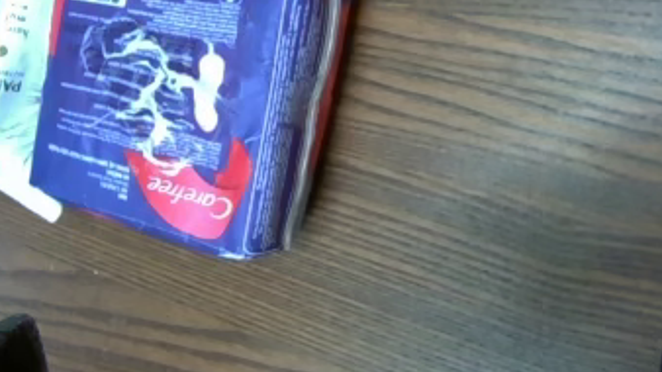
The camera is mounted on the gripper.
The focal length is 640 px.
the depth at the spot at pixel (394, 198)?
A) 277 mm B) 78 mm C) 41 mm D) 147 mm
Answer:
A)
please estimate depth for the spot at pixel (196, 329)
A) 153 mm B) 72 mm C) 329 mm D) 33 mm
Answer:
C)
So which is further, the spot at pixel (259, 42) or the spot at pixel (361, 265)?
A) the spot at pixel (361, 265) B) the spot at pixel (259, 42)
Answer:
A)
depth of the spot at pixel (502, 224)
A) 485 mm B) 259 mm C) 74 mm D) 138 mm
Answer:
B)
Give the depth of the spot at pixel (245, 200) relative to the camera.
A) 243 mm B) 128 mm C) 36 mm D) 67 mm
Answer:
A)
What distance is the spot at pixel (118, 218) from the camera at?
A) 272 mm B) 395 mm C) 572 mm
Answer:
A)
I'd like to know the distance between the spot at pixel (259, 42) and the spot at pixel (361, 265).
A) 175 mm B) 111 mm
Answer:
B)
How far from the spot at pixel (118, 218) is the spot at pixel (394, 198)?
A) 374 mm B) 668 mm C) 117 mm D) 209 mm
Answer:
C)
